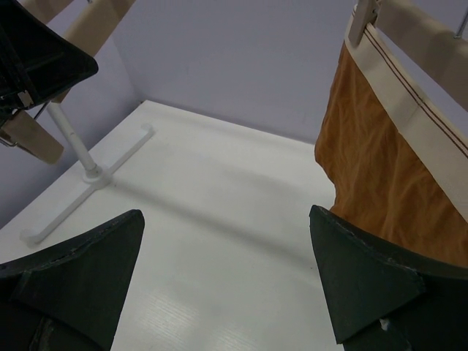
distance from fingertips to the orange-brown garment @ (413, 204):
149 millimeters.
